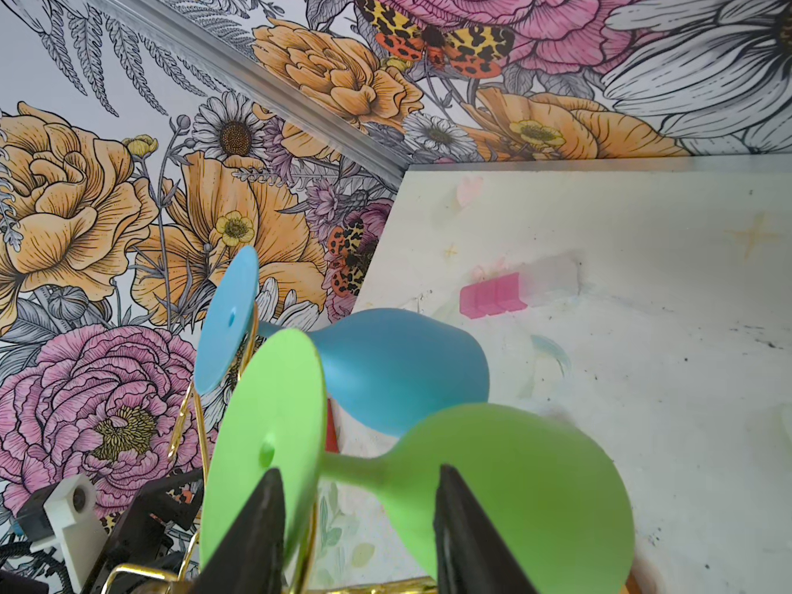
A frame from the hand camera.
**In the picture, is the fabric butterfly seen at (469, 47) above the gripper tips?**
Yes.

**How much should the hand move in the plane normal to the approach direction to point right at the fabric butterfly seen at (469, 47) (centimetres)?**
10.3 cm right, 8.9 cm up.

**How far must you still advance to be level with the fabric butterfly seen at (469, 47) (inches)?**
About 14.4 in.

